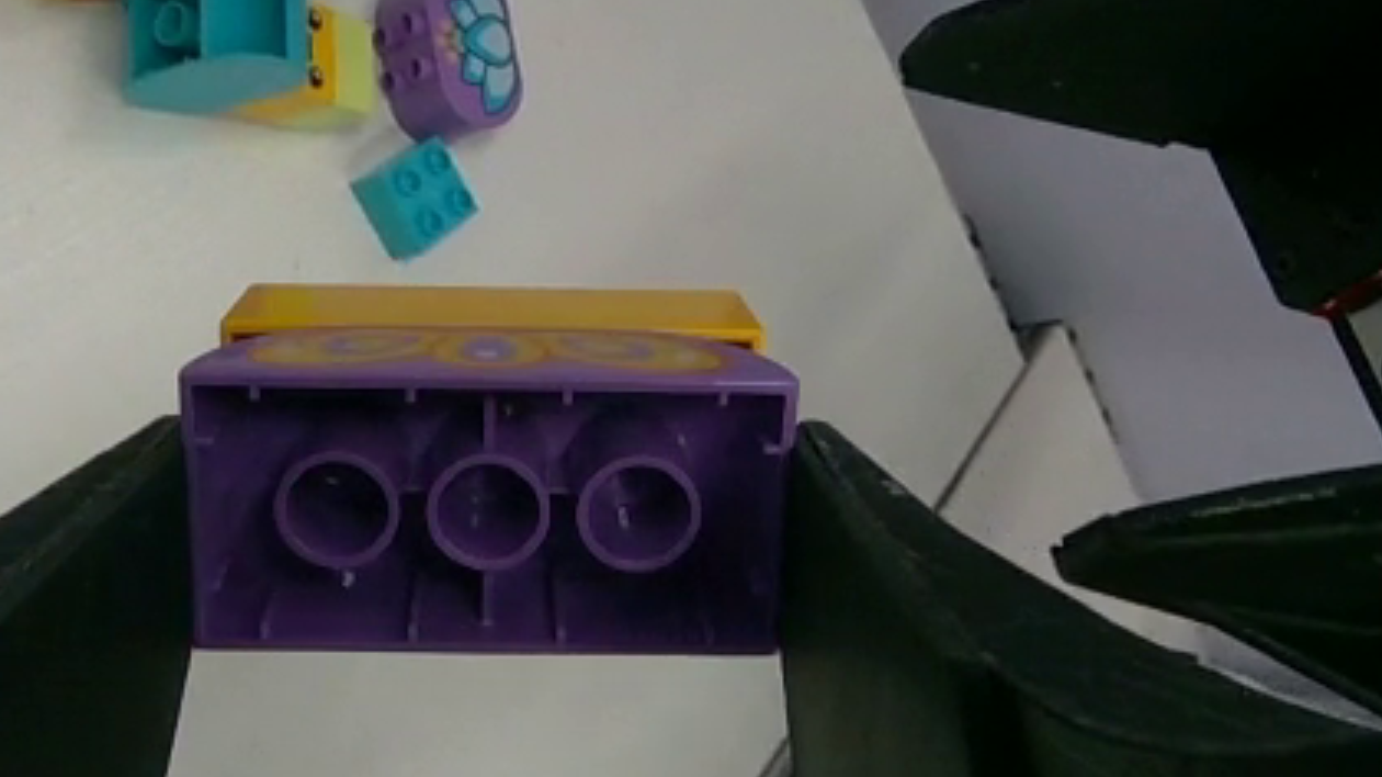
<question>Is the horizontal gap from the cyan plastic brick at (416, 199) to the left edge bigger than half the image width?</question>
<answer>no</answer>
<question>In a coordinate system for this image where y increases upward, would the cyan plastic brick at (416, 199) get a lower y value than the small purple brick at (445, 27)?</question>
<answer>yes</answer>
